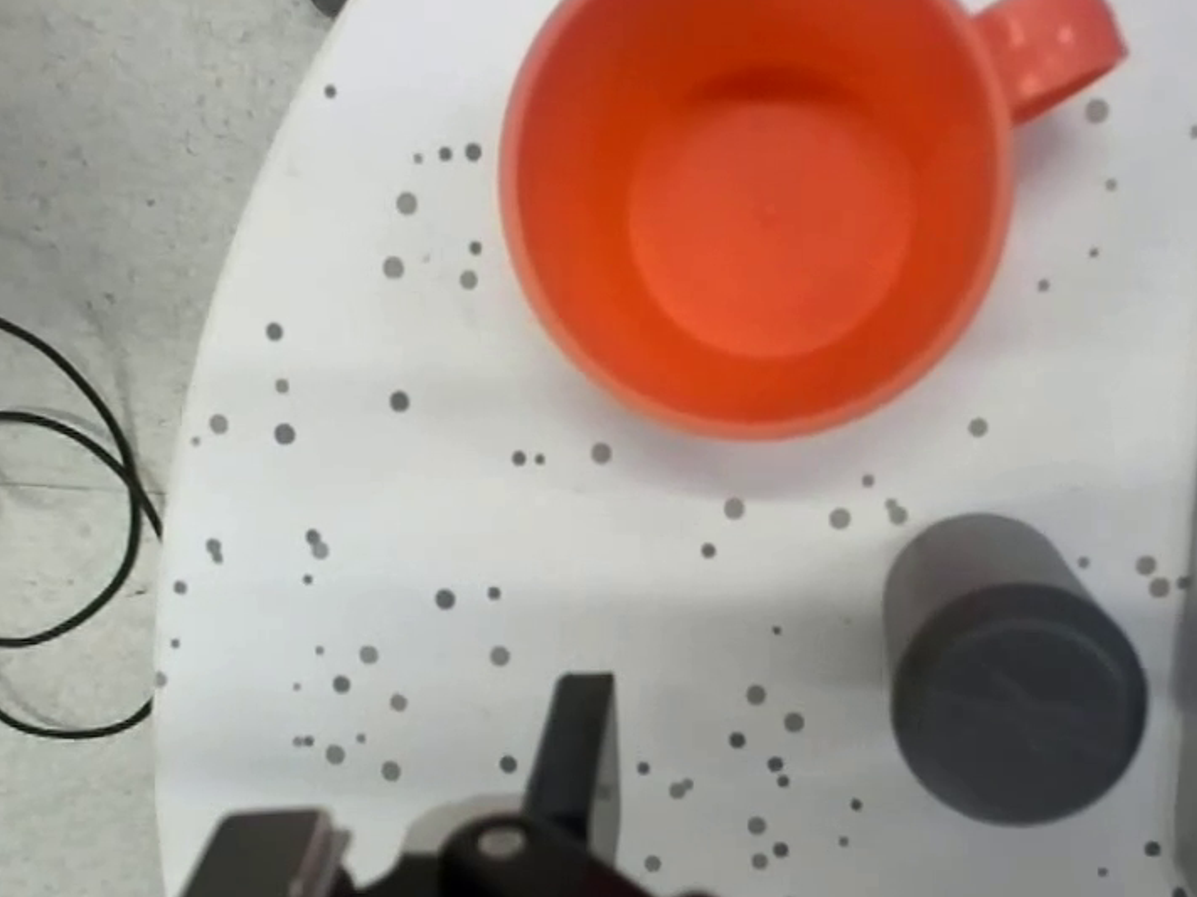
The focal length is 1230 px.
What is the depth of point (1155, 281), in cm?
17.6
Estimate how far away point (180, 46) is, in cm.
75.0
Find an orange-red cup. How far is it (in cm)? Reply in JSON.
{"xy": [766, 113], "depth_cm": 17.4}
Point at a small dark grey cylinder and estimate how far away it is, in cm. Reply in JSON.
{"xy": [1012, 660], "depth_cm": 13.0}
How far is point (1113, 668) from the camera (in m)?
0.129
